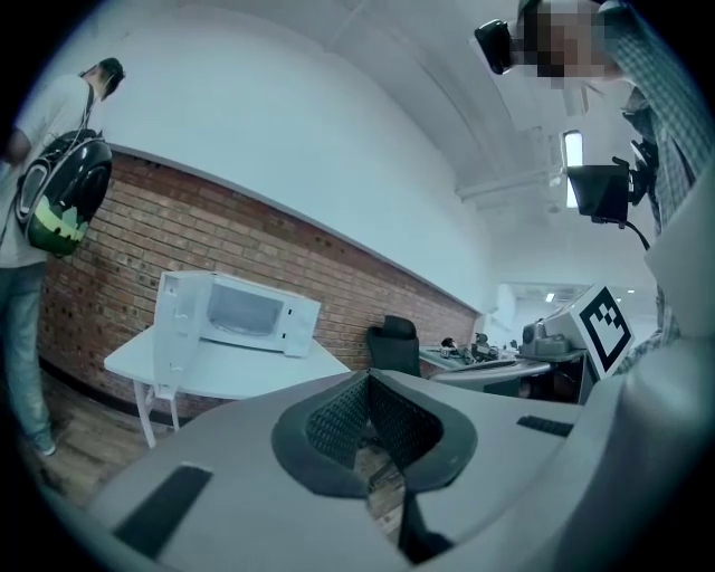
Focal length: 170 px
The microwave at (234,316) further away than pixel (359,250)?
No.
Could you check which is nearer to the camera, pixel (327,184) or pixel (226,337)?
pixel (226,337)
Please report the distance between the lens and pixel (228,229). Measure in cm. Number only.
75.8
